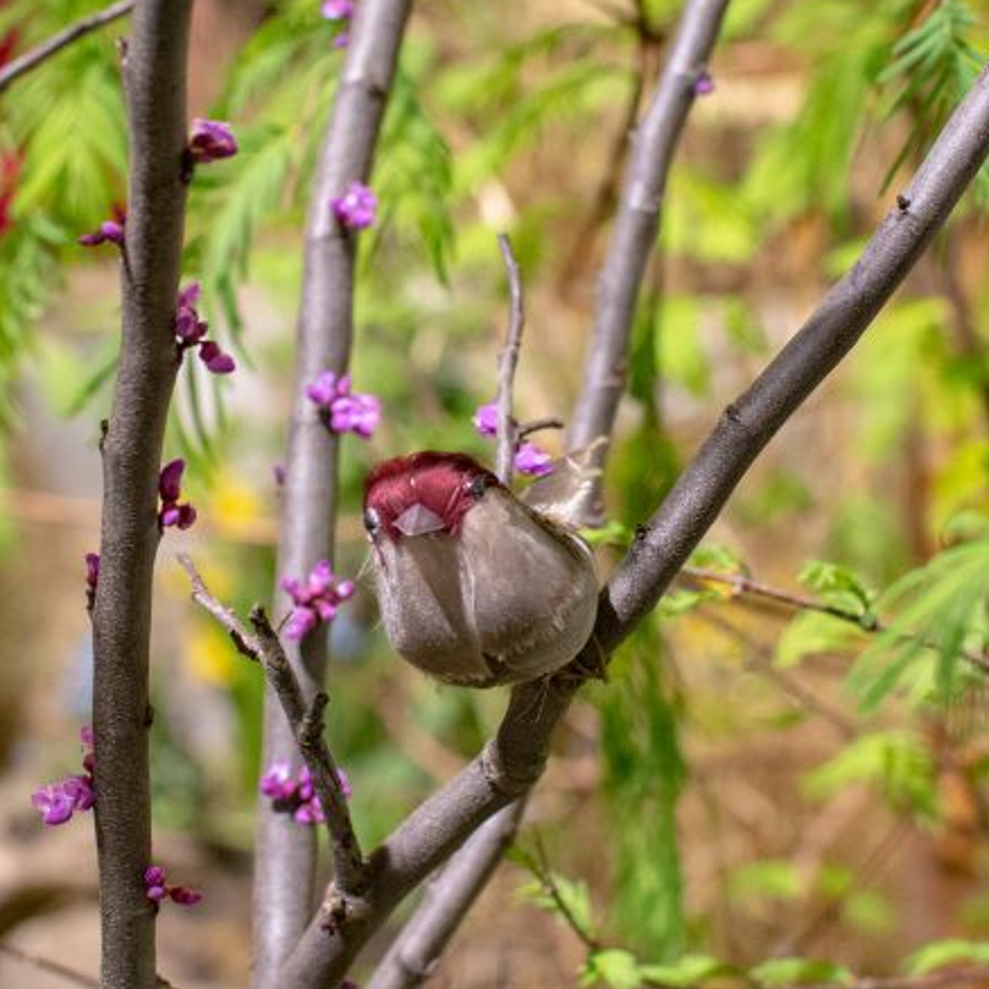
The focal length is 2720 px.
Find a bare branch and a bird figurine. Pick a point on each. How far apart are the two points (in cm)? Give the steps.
Bare branch: at (303, 723), depth ≈ 68.7 cm
Bird figurine: at (475, 572), depth ≈ 67.4 cm
Difference across the image ≈ 5.8 cm
Depth difference = 68.7 - 67.4 = 1.3 cm
Total distance = √(difference across the image² + depth difference²) = √(5.8² + 1.3²) = 5.9 cm
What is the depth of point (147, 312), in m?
0.632
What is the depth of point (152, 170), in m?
0.621
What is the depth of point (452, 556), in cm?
67.9
